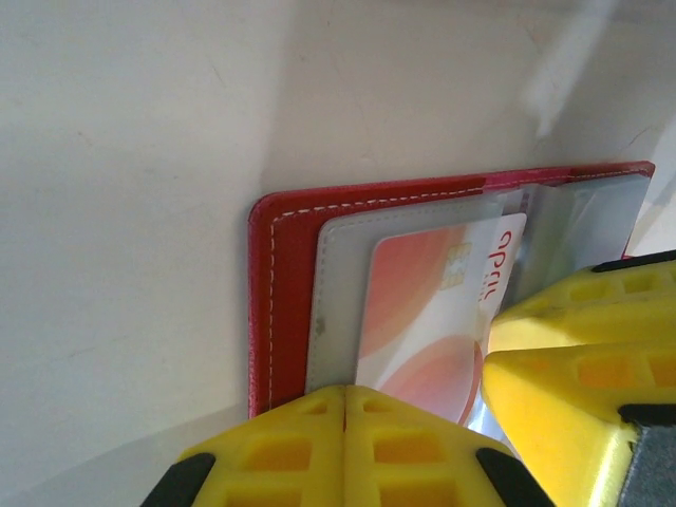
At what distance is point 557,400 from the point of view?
8.7 cm

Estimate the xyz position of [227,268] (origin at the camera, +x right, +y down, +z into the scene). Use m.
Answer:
(-0.019, 0.003, 0.071)

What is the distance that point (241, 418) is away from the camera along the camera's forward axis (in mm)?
86

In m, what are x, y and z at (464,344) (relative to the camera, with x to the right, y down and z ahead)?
(0.036, 0.026, 0.119)

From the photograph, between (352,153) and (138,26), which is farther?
(352,153)

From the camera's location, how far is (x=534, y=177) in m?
0.112

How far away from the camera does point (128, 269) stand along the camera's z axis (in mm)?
61

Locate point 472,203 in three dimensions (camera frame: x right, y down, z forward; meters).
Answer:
(0.031, -0.011, 0.096)

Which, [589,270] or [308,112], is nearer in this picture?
[308,112]

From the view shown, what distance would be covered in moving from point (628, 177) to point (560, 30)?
0.064 meters

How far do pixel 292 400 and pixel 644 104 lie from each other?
14.9 centimetres

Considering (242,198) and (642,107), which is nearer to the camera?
(242,198)

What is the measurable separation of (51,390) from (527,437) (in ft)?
0.322

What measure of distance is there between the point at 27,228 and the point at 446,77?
0.075 meters

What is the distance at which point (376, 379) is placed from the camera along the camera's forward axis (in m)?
0.100

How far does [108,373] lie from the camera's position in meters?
0.066

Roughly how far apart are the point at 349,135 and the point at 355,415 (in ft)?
0.166

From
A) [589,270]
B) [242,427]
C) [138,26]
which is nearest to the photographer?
[138,26]

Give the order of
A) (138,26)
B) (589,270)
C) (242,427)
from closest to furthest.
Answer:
(138,26)
(242,427)
(589,270)

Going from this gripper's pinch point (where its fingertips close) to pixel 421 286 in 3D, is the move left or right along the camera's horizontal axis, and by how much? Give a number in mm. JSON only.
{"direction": "right", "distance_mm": 18}

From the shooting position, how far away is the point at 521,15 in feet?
0.291

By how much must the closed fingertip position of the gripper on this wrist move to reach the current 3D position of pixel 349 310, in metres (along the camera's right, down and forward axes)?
(0.001, -0.023, -0.008)

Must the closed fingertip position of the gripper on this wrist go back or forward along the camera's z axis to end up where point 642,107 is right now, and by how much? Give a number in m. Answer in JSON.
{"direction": "forward", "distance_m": 0.046}

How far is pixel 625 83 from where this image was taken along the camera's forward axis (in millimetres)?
127

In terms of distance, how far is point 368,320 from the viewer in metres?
0.090

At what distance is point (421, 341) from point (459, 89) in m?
0.060

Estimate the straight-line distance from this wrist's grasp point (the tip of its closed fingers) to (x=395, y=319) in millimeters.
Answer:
23
